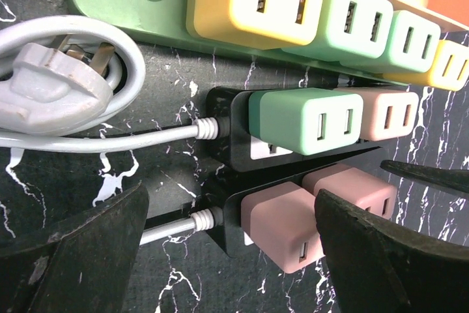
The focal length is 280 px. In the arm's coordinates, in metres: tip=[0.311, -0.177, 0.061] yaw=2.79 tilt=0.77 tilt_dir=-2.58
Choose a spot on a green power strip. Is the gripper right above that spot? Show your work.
Green power strip: at (151, 19)
Spot straight below the gripper: (195, 168)
Gap right in the image ≈ -0.031 m
Gap up in the image ≈ 0.084 m
Image right, in the arm's axes = (cos(yaw), sin(yaw)) = (cos(2.79), sin(2.79)) = (-0.939, 0.344)
Image up, in the arm's axes = (-sin(yaw), cos(yaw)) = (-0.344, -0.939)
Move = gap right × image right + gap up × image up = -0.031 × (-0.939, 0.344) + 0.084 × (-0.344, -0.939) = (0.000, -0.090) m
Goal = tip + move = (0.311, -0.177) + (0.000, -0.090) = (0.311, -0.267) m
Distance to move = √(0.000² + (-0.090)²) = 0.090 m
Lined up (within 0.02 m)? 0.090 ≥ 0.02, so no
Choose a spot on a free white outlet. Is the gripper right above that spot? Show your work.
Free white outlet: at (264, 150)
Spot straight below the gripper: (195, 168)
Gap right in the image ≈ 0.032 m
Gap up in the image ≈ 0.016 m
Image right, in the arm's axes = (cos(yaw), sin(yaw)) = (cos(2.79), sin(2.79)) = (-0.939, 0.344)
Image up, in the arm's axes = (-sin(yaw), cos(yaw)) = (-0.344, -0.939)
Move = gap right × image right + gap up × image up = 0.032 × (-0.939, 0.344) + 0.016 × (-0.344, -0.939) = (-0.036, -0.004) m
Goal = tip + move = (0.311, -0.177) + (-0.036, -0.004) = (0.275, -0.181) m
Distance to move = √((-0.036)² + (-0.004)²) = 0.036 m
Lined up (within 0.02 m)? 0.036 ≥ 0.02, so no
